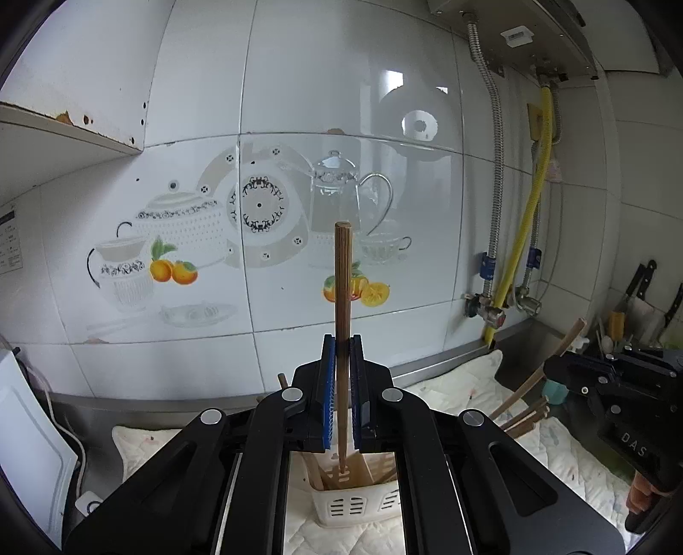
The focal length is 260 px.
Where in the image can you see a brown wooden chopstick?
[342, 273]

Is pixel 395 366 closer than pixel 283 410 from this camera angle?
No

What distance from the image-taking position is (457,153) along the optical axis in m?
0.358

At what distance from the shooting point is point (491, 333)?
0.486m

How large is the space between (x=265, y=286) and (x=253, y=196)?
111 mm

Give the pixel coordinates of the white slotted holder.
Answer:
[342,506]

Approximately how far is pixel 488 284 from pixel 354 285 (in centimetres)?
24.3

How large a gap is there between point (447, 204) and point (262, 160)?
0.275 meters

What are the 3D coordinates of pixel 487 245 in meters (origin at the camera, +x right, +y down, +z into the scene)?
(0.264, -0.055, 0.431)

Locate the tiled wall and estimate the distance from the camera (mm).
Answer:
[299, 86], 258 mm

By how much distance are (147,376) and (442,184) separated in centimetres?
53.7

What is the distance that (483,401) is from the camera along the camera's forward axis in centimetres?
45.4

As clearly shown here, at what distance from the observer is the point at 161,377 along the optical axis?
30.0cm

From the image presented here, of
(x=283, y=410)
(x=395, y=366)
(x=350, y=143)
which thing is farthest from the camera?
(x=395, y=366)

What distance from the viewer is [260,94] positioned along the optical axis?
24.7cm

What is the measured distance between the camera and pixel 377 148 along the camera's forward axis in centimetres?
31.5

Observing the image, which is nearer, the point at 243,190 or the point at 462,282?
the point at 243,190

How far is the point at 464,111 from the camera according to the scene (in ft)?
1.115

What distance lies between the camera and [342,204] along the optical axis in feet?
1.060

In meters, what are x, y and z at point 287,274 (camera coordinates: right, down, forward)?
(-0.071, -0.002, 0.326)
